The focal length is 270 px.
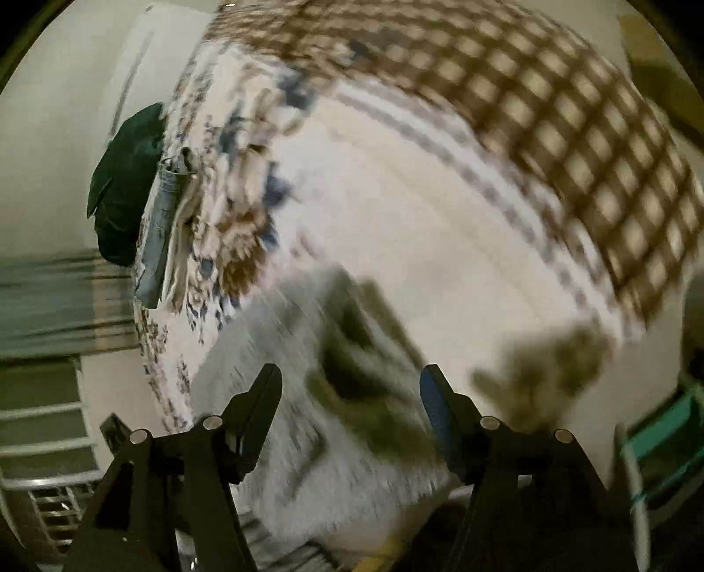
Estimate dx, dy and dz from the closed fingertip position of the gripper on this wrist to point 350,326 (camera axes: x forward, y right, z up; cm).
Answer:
(4.1, -0.1, 1.9)

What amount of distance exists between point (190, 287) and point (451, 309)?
14.34 inches

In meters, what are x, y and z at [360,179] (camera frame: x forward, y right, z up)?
(0.162, 0.007, 0.076)

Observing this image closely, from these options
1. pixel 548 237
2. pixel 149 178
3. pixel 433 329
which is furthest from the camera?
pixel 149 178

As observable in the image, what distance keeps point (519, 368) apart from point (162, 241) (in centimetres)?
49.1

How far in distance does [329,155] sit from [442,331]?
0.465 feet

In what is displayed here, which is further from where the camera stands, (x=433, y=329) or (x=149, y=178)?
(x=149, y=178)

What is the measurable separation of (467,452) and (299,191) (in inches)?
7.74

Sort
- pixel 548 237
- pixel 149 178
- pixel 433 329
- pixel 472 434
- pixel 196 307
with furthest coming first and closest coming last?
pixel 149 178 > pixel 196 307 > pixel 433 329 > pixel 548 237 > pixel 472 434

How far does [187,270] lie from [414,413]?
37.2 centimetres

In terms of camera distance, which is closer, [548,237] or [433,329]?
[548,237]

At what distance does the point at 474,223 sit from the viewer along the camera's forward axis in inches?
4.85

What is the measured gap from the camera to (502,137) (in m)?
0.106

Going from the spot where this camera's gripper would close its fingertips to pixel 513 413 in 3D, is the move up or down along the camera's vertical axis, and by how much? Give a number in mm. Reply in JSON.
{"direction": "down", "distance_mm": 23}

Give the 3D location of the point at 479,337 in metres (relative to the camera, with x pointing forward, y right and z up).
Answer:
(0.126, 0.066, -0.020)

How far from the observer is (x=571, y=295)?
3.72 inches

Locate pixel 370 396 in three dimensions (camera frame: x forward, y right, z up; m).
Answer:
(0.161, 0.012, -0.061)

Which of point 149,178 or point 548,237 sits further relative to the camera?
point 149,178

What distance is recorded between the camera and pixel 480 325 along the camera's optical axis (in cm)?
12.6

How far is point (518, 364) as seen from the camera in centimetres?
11.3

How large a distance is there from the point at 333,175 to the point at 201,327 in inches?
11.14

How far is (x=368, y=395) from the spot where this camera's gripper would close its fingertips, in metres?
0.042

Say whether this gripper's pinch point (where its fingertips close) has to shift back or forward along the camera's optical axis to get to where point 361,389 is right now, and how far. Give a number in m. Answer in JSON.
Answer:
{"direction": "forward", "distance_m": 0.034}

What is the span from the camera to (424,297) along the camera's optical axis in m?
0.143

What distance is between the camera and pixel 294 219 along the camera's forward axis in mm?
201

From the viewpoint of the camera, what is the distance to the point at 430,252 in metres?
0.140

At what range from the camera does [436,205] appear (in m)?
0.135
